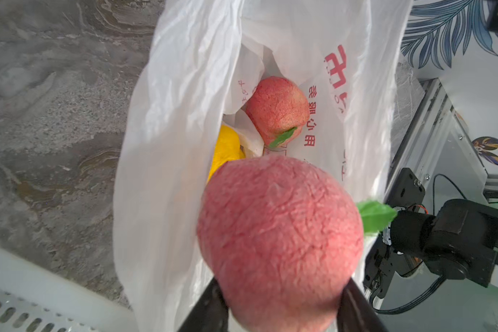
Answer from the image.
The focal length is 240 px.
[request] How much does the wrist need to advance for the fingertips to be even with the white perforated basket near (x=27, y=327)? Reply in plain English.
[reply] The approach depth from the fingertips to the white perforated basket near (x=27, y=327) is about 0.050 meters.
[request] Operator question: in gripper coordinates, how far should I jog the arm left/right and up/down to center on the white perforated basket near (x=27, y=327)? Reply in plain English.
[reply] Aligning the claw with the white perforated basket near (x=27, y=327) in the tool frame takes 0.202 meters left and 0.114 meters down.
